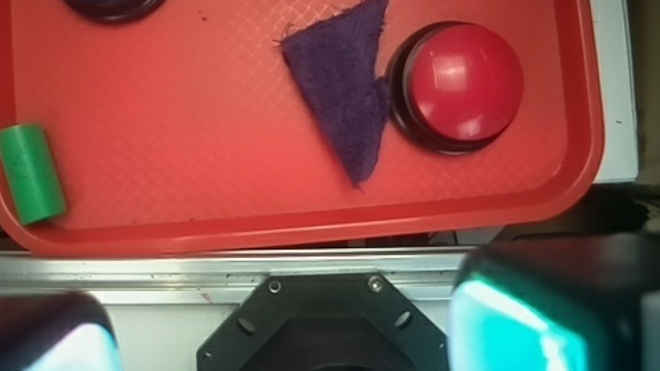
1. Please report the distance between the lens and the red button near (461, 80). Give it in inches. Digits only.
11.0
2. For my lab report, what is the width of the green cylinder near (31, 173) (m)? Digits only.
0.029
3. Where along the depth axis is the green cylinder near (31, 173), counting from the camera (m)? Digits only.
0.276
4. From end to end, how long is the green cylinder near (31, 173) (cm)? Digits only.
6.1
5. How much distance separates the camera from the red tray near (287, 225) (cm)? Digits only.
29.6
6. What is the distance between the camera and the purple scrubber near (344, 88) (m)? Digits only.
0.288
